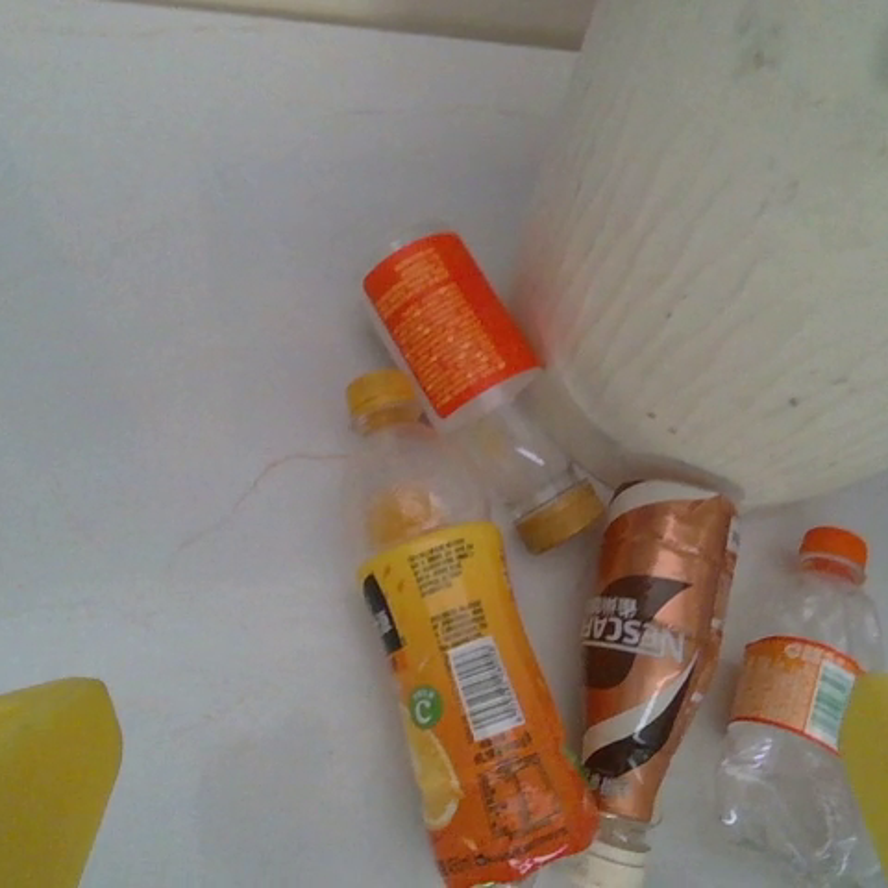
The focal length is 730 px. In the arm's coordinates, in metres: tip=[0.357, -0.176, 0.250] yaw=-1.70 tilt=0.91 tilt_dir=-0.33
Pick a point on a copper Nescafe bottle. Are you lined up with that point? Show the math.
Copper Nescafe bottle: at (652, 639)
Going straight down, the gripper lands at: (341, 759)
Error right in the image ≈ 0.115 m
Error up in the image ≈ 0.043 m
Image right, in the arm's axes = (cos(yaw), sin(yaw)) = (cos(-1.70), sin(-1.70)) = (-0.129, -0.992)
Image up, in the arm's axes = (-sin(yaw), cos(yaw)) = (0.992, -0.129)
Move = error right × image right + error up × image up = 0.115 × (-0.129, -0.992) + 0.043 × (0.992, -0.129) = (0.028, -0.120) m
Goal = tip + move = (0.357, -0.176) + (0.028, -0.120) = (0.385, -0.296) m
Distance to move = √(0.028² + (-0.120)²) = 0.123 m
Lined up (within 0.02 m)? 0.123 ≥ 0.02, so no
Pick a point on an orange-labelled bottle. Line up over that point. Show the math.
Orange-labelled bottle: at (452, 330)
Going straight down, the gripper lands at: (341, 759)
Error right in the image ≈ 0.031 m
Error up in the image ≈ 0.170 m
Image right, in the arm's axes = (cos(yaw), sin(yaw)) = (cos(-1.70), sin(-1.70)) = (-0.129, -0.992)
Image up, in the arm's axes = (-sin(yaw), cos(yaw)) = (0.992, -0.129)
Move = error right × image right + error up × image up = 0.031 × (-0.129, -0.992) + 0.170 × (0.992, -0.129) = (0.165, -0.053) m
Goal = tip + move = (0.357, -0.176) + (0.165, -0.053) = (0.522, -0.229) m
Distance to move = √(0.165² + (-0.053)²) = 0.173 m
Already lined up (within 0.02 m)? 0.173 ≥ 0.02, so no
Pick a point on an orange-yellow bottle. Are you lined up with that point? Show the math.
Orange-yellow bottle: at (470, 713)
Going straight down, the gripper lands at: (341, 759)
Error right in the image ≈ 0.040 m
Error up in the image ≈ 0.014 m
Image right, in the arm's axes = (cos(yaw), sin(yaw)) = (cos(-1.70), sin(-1.70)) = (-0.129, -0.992)
Image up, in the arm's axes = (-sin(yaw), cos(yaw)) = (0.992, -0.129)
Move = error right × image right + error up × image up = 0.040 × (-0.129, -0.992) + 0.014 × (0.992, -0.129) = (0.009, -0.041) m
Goal = tip + move = (0.357, -0.176) + (0.009, -0.041) = (0.366, -0.217) m
Distance to move = √(0.009² + (-0.041)²) = 0.042 m
Lined up (within 0.02 m)? 0.042 ≥ 0.02, so no
